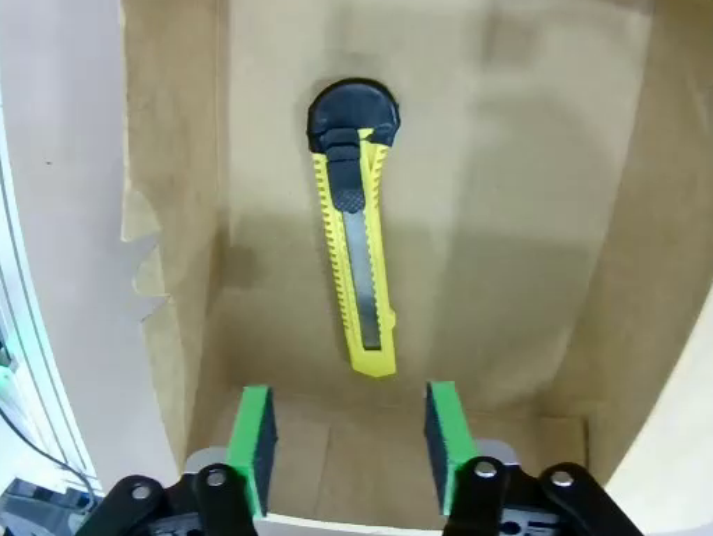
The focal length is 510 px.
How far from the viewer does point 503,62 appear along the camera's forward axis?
0.187 meters

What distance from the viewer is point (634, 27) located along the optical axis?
0.563ft

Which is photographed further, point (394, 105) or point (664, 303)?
point (394, 105)

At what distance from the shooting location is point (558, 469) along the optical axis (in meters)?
0.100

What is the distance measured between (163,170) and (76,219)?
0.119 meters

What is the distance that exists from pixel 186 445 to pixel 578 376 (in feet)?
0.617

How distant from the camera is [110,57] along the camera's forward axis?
0.196 metres

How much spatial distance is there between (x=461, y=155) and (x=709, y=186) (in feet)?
0.337

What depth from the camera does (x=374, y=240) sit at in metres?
0.225

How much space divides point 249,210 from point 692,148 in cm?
18.6

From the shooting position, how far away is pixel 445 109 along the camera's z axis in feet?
0.652

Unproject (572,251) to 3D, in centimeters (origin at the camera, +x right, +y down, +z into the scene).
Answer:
(10.2, -0.8, 22.4)

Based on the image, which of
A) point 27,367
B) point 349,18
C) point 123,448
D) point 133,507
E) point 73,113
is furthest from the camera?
point 27,367

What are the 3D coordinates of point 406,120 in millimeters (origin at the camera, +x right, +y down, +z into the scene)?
(21, -61, 202)

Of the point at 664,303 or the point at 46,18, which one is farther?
the point at 46,18

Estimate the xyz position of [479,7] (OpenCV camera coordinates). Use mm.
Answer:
(49, -102, 177)

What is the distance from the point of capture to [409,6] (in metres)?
0.180

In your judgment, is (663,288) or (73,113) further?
(73,113)

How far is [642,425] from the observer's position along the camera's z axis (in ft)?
0.543

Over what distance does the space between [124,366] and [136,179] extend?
18.9 cm

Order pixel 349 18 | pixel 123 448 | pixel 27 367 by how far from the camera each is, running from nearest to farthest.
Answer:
pixel 349 18 → pixel 123 448 → pixel 27 367

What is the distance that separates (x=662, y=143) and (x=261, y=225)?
0.581 ft

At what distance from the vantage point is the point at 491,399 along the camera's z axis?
273mm
